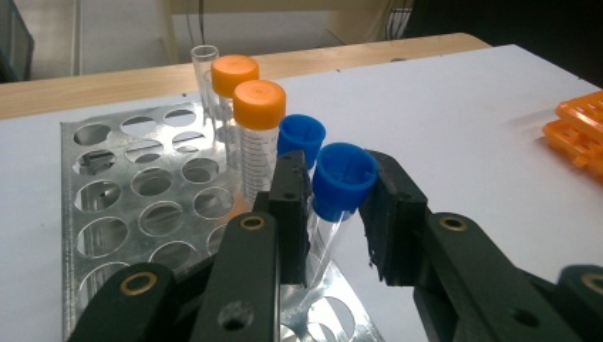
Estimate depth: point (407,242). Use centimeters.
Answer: Point (407,242) sits about 8.0 centimeters away.
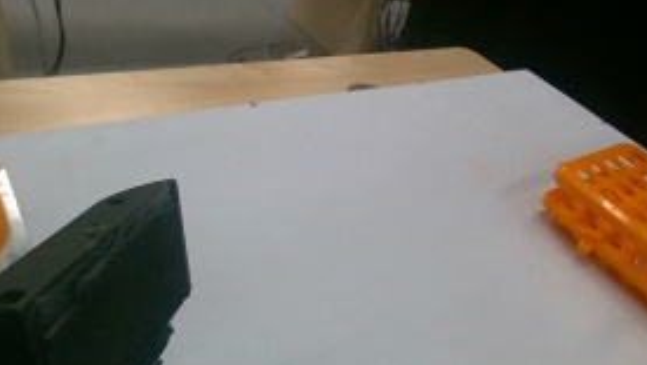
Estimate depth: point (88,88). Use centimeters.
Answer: Point (88,88) sits about 44.2 centimeters away.
